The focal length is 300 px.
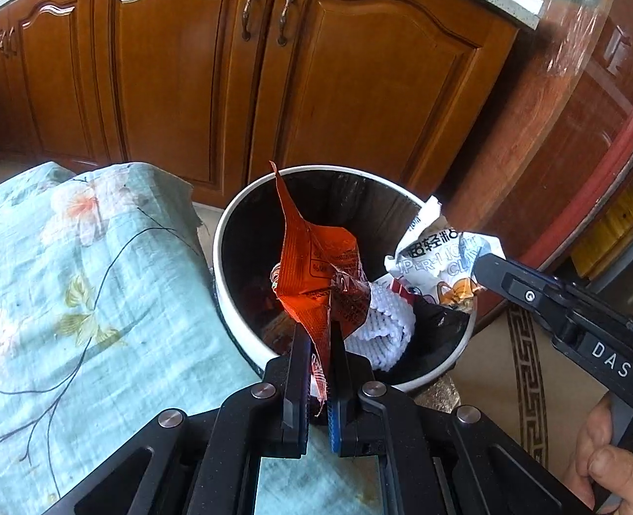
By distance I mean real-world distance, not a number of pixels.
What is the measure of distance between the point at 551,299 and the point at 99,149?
1.014 meters

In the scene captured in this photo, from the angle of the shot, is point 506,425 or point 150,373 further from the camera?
point 506,425

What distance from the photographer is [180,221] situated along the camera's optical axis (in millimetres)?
260

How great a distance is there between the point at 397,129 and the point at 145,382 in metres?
0.615

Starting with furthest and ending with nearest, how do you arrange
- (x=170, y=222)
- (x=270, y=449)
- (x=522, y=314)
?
1. (x=522, y=314)
2. (x=170, y=222)
3. (x=270, y=449)

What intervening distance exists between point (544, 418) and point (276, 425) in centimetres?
108.9

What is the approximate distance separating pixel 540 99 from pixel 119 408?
718 millimetres

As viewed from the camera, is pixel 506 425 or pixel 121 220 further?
pixel 506 425

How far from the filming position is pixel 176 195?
29.8 centimetres

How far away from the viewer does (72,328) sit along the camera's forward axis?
0.149 meters

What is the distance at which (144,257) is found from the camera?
19.4 cm

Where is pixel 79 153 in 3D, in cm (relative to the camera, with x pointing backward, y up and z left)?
(-70.8, 32.8, 75.3)

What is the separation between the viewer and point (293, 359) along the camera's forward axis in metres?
0.089

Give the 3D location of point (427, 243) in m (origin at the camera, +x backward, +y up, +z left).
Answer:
(-0.172, 0.008, -0.065)

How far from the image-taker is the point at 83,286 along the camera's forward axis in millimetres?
168

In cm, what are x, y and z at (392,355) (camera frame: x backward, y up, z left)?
(-21.2, -7.2, -5.6)

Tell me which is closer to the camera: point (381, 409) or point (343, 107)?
point (381, 409)

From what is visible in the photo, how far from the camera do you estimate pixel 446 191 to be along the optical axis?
0.783m

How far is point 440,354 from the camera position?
0.195 m

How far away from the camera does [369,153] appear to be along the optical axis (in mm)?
640

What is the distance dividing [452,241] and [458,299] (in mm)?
34

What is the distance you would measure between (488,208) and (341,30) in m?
0.466

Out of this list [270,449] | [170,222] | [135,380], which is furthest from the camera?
[170,222]
